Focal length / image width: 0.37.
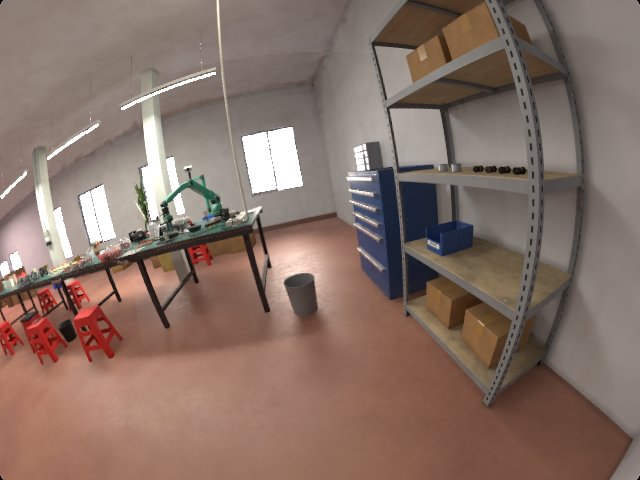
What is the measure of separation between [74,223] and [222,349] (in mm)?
6462

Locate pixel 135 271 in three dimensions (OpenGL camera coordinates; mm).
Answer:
(-3716, -634, -3804)

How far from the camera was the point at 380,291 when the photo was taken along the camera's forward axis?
1914 mm

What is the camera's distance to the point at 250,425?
86.8 centimetres

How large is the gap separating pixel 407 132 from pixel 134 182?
17.949ft

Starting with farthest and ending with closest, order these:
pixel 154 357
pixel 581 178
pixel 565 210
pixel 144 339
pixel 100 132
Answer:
1. pixel 100 132
2. pixel 144 339
3. pixel 154 357
4. pixel 565 210
5. pixel 581 178

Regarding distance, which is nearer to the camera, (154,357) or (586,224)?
(586,224)

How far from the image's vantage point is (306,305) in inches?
68.11

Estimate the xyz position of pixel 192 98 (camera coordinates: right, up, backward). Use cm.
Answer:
(-243.2, 269.9, -356.7)

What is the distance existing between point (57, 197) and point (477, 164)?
8544mm

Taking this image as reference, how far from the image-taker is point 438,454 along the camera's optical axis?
576mm

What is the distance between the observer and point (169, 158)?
4637 mm

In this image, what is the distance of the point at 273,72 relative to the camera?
136.43 inches

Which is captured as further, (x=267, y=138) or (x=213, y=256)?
(x=267, y=138)

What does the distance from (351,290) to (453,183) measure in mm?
1398

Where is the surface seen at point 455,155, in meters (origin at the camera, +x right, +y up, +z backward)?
(0.856, 0.534, -1.284)

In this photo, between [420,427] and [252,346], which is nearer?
[420,427]

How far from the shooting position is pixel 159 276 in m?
3.262

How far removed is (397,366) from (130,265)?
19.045ft

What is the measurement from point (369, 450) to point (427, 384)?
0.439m

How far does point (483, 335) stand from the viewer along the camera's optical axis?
2.780 ft

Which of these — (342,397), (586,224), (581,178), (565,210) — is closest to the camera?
(581,178)

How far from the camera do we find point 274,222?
4977 mm
